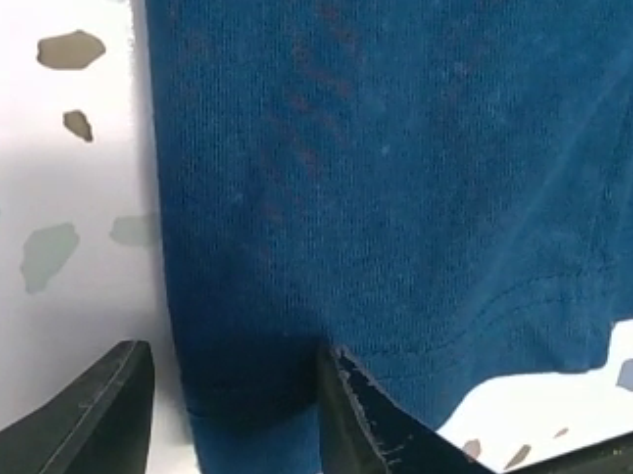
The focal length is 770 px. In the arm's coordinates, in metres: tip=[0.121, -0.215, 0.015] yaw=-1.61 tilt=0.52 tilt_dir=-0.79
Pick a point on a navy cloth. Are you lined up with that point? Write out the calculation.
Navy cloth: at (520, 36)
Where the gripper would land: (225, 350)
Error right in the picture ≈ 0.058 m
Error up in the picture ≈ 0.058 m
Picture right, in the arm's axes = (cos(yaw), sin(yaw)) = (cos(-1.61), sin(-1.61)) = (-0.039, -0.999)
Picture up, in the arm's axes = (-sin(yaw), cos(yaw)) = (0.999, -0.039)
Move = error right × picture right + error up × picture up = 0.058 × (-0.039, -0.999) + 0.058 × (0.999, -0.039) = (0.056, -0.060) m
New position = tip + move = (0.121, -0.215) + (0.056, -0.060) = (0.177, -0.275) m
Distance to move = √(0.056² + (-0.060)²) = 0.082 m
Lined up (within 0.02 m)? 0.082 ≥ 0.02, so no
